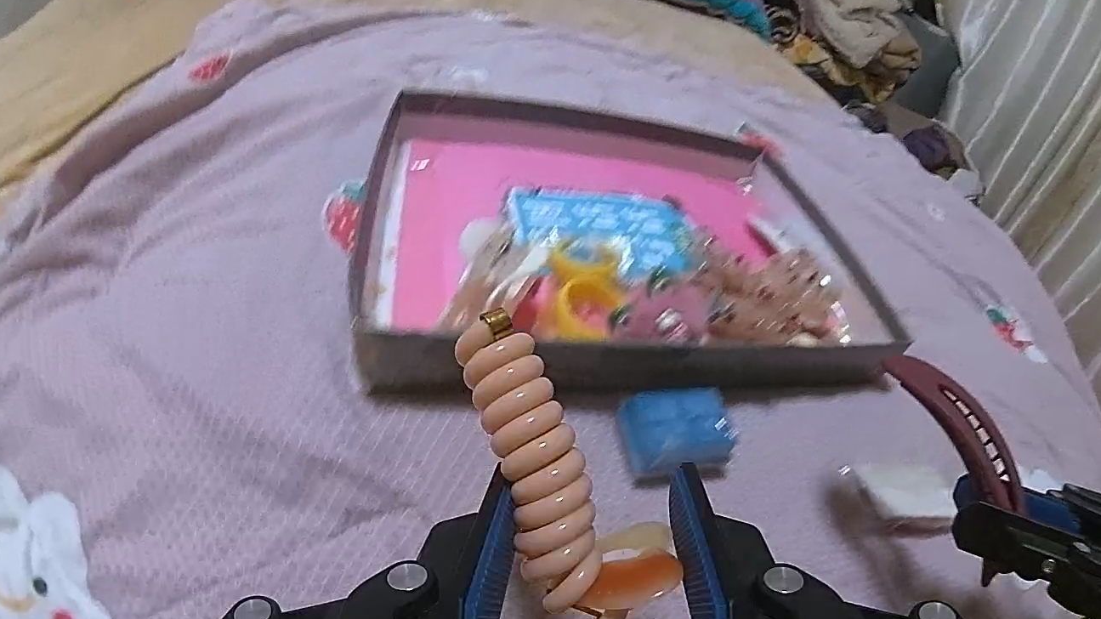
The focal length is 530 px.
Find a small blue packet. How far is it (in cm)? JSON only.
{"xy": [679, 429], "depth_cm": 20.8}
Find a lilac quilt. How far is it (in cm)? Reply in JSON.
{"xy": [169, 323], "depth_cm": 18.6}
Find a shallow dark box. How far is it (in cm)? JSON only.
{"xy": [628, 370], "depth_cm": 22.4}
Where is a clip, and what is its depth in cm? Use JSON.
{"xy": [964, 421], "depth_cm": 15.5}
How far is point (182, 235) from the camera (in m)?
0.22
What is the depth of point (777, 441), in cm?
24.6
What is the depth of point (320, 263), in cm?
23.7
